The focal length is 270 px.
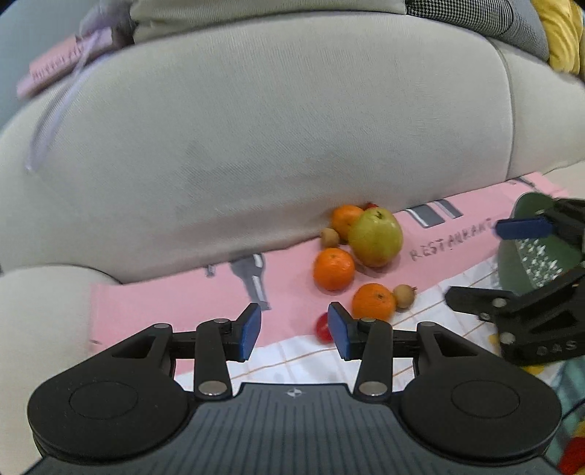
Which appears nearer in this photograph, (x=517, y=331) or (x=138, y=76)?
(x=517, y=331)

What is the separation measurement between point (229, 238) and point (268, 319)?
11.9 centimetres

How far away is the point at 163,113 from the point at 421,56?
0.334m

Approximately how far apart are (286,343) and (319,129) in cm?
23.1

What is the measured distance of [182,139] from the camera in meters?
0.261

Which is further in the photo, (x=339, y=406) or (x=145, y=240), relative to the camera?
(x=145, y=240)

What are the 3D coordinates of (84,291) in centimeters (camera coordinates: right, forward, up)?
(-28.2, 28.1, -6.3)

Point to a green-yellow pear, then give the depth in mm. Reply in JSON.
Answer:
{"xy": [376, 236], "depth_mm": 274}

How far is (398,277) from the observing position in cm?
29.5

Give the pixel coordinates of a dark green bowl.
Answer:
(526,251)

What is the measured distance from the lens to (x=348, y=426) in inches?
1.91

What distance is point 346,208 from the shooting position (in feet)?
1.107

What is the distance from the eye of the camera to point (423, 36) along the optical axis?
10.61 inches

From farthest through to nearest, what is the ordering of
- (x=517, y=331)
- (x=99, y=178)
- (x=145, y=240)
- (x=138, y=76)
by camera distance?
(x=145, y=240), (x=99, y=178), (x=138, y=76), (x=517, y=331)

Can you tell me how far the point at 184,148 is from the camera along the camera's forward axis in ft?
0.873

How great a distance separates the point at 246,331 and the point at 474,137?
0.445m

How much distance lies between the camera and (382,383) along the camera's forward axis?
0.062m

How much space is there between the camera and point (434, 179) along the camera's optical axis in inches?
14.54

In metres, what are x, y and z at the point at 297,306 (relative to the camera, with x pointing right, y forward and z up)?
(0.001, 0.278, -0.064)
